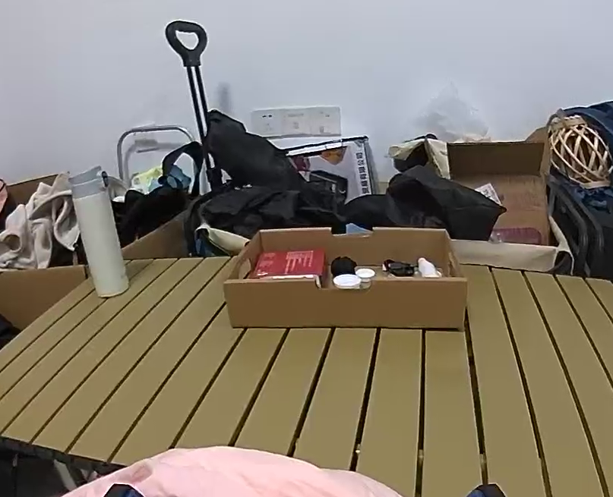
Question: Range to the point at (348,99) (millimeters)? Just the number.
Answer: 1238

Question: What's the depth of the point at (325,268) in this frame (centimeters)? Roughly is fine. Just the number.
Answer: 70

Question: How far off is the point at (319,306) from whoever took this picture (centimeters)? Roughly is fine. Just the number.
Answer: 57

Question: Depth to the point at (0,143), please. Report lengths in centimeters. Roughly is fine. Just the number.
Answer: 151

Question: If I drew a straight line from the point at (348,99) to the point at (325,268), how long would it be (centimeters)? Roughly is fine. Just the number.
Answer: 70

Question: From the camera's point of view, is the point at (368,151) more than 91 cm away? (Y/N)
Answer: Y

